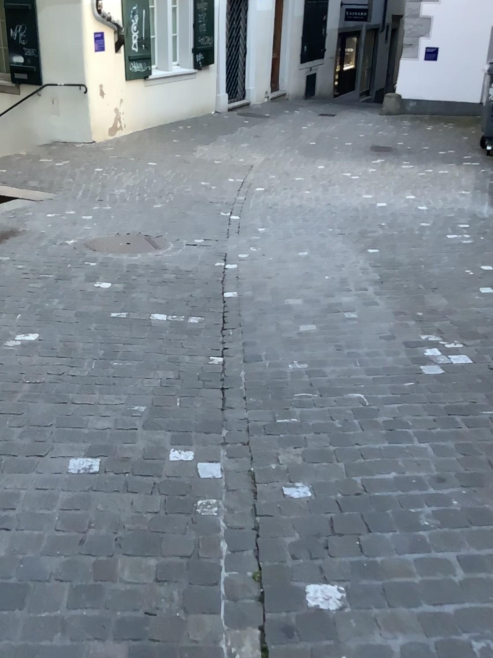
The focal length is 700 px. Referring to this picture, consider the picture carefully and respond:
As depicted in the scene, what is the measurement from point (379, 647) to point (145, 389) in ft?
5.47

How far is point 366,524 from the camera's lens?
2192 millimetres

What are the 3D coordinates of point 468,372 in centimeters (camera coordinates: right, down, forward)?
(104, 21, 332)

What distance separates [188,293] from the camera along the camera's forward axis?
14.9ft

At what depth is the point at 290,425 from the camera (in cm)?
284

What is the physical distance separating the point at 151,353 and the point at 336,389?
3.15ft

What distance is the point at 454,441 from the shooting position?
268cm

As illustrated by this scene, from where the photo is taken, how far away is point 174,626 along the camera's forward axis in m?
1.78

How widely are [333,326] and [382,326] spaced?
277 millimetres

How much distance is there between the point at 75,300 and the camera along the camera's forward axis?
426 cm

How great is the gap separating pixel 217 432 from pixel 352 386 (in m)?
0.75

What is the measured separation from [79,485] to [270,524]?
0.65m

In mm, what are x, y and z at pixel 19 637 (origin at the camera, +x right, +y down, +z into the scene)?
(-539, 730, 1710)

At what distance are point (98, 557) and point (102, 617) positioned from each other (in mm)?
234

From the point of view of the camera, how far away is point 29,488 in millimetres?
2306

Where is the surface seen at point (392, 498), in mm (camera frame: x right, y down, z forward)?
(477, 551, 2325)

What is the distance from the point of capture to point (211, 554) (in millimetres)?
2058

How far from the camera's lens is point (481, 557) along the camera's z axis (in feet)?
6.68
